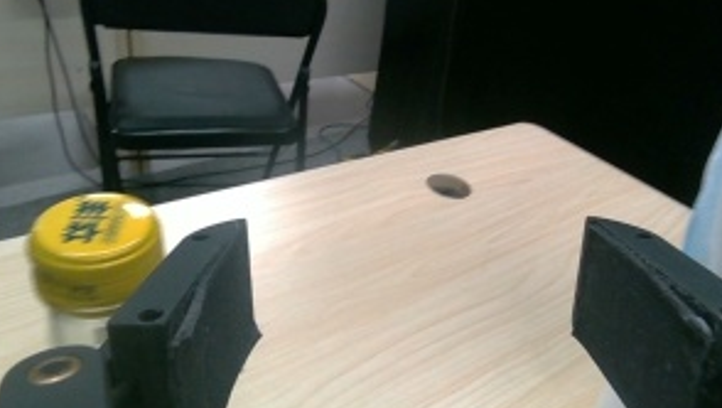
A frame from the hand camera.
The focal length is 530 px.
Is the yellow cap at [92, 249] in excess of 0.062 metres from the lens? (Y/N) Y
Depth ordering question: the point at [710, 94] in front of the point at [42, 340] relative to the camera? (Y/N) N
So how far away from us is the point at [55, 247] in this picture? About 0.110 metres
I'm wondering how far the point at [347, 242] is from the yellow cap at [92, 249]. About 0.362 metres
